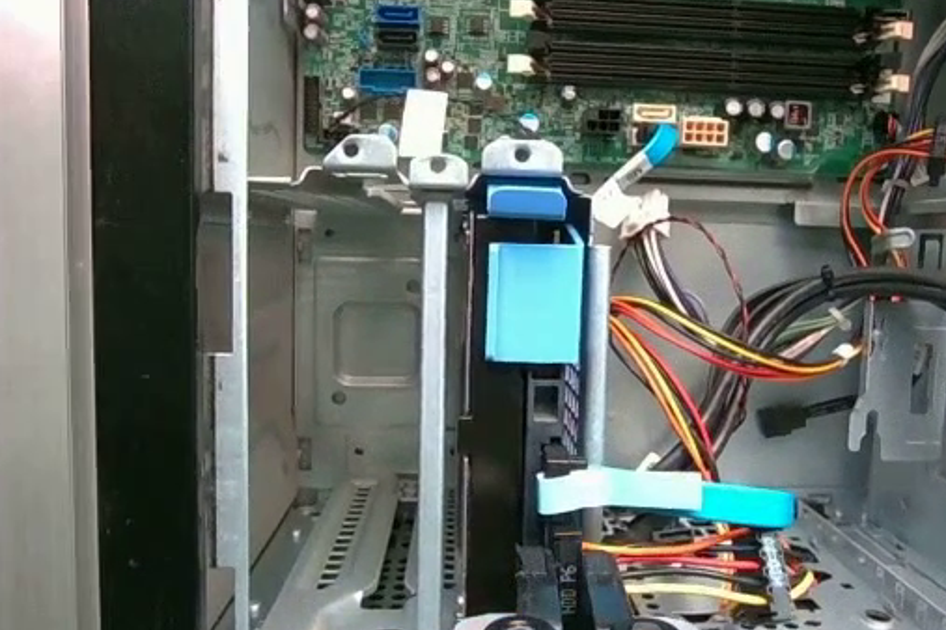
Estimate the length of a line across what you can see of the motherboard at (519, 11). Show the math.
True size ≈ 23.8 cm
Endpoints: (301, 11), (902, 11)
Apparent size = 902 - 301 = 601 px
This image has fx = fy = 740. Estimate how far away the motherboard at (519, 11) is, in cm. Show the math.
Distance from the camera = focal length · true size / apparent size = 740 · 23.8 / 601 = 29.3 cm
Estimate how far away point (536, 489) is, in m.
0.169
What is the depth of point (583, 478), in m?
0.157
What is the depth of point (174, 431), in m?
0.141
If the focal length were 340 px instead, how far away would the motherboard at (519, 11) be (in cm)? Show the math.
Distance from the camera = focal length · true size / apparent size = 340 · 23.8 / 601 = 13.5 cm
